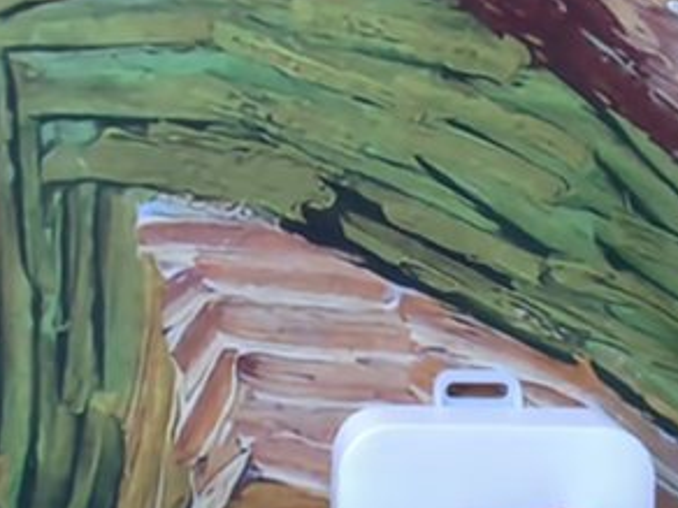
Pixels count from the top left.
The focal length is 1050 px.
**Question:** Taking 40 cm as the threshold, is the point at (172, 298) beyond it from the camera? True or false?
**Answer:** False.

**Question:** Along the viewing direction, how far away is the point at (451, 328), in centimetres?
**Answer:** Approx. 26.9 cm.

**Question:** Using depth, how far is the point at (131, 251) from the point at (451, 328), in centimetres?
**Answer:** Approx. 8.3 cm.

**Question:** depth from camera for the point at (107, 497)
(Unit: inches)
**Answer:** Approx. 10.5 in.

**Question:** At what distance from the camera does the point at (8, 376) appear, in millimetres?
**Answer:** Approx. 264 mm.

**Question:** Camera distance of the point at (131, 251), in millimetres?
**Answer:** Approx. 264 mm.

